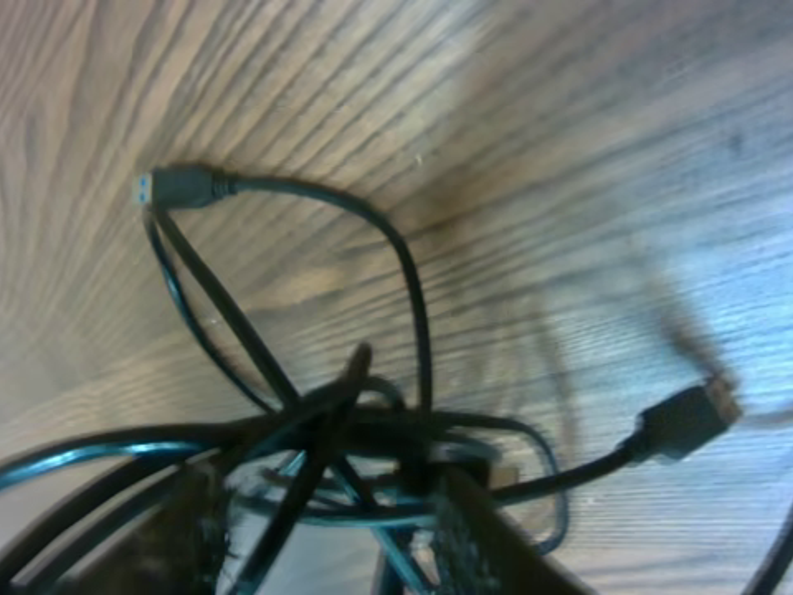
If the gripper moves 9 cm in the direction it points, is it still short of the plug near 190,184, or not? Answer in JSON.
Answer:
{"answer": true}
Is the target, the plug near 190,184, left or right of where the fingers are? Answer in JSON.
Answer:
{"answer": "left"}
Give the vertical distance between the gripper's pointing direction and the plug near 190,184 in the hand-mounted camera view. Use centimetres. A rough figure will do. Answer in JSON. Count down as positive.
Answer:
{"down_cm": -2}
